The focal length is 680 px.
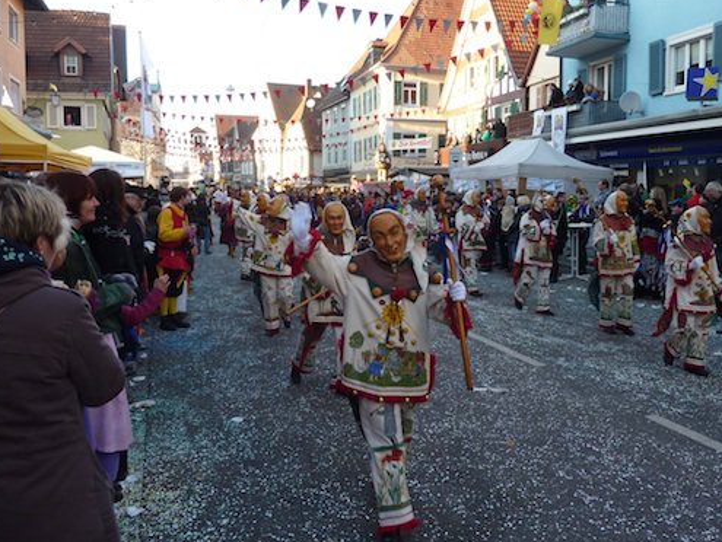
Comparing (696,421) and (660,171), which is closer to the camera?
(696,421)

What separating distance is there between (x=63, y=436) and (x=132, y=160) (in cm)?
1555

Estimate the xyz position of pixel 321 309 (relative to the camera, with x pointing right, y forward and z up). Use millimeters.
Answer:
(-371, 6514, -364)

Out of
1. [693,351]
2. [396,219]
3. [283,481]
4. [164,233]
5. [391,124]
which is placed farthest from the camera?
[391,124]

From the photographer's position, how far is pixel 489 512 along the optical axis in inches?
157

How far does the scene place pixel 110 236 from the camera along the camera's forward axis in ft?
15.4

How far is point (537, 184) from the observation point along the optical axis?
61.8ft

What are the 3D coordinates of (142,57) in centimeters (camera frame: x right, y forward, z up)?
(-1034, 3237, 1011)

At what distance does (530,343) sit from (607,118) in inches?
550

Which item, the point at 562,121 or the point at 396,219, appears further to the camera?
the point at 562,121

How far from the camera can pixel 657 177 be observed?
61.1 ft

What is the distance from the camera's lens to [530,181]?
1882cm

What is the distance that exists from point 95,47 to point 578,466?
3729cm

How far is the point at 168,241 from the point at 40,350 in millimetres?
7232

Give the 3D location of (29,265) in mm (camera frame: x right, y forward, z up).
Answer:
(-898, 1887, 15)

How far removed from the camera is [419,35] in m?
42.0

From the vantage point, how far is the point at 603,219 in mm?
9042

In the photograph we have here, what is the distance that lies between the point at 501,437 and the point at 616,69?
18.7 metres

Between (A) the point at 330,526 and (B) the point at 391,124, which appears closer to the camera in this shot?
(A) the point at 330,526

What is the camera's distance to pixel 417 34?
4183 cm

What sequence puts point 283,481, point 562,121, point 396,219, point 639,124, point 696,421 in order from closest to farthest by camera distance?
1. point 396,219
2. point 283,481
3. point 696,421
4. point 639,124
5. point 562,121

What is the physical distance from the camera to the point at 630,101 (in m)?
18.9

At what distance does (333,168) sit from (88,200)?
184 feet
